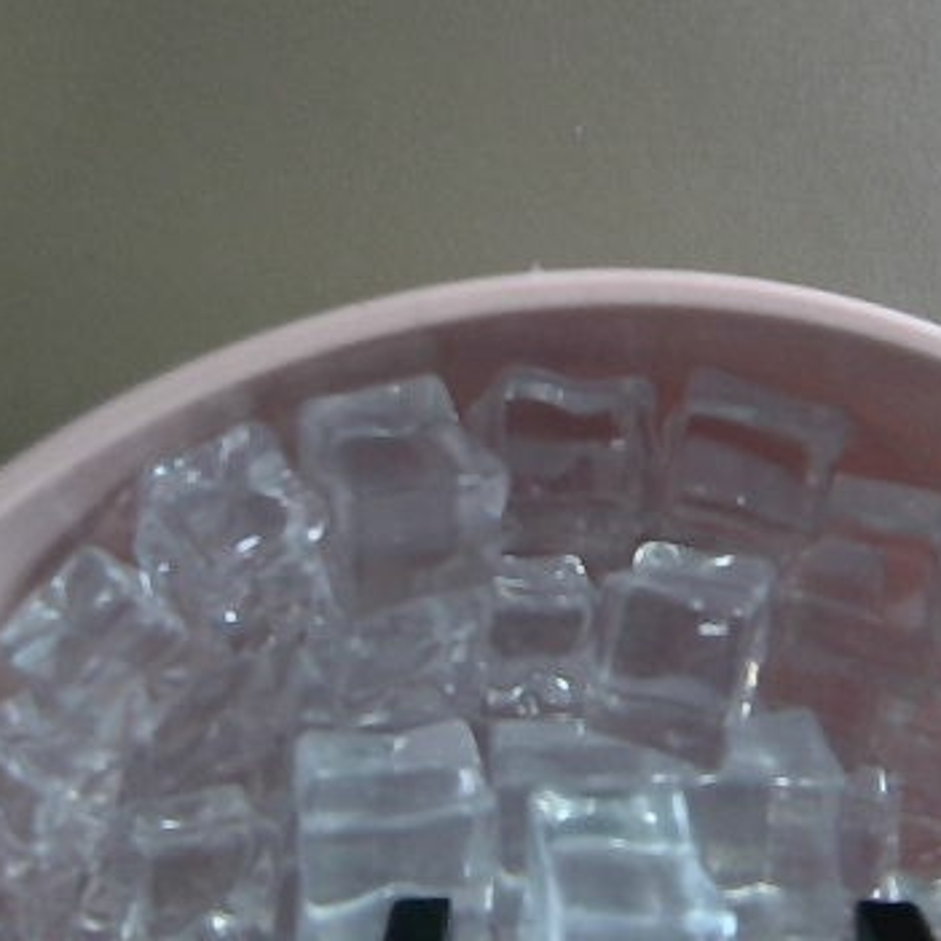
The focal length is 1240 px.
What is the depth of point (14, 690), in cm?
16.1
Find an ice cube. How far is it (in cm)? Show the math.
Pixel: (572, 438)
Opposite edges: (549, 554), (567, 378)
Size in the image = √((567 - 549)² + (554 - 378)²) = 177 px
Physical size ≈ 2.5 cm
Depth = focal length · physical size / size in the image = 1240 · 2.5 / 177 = 17.5 cm
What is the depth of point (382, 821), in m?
0.161
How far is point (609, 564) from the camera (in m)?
0.175
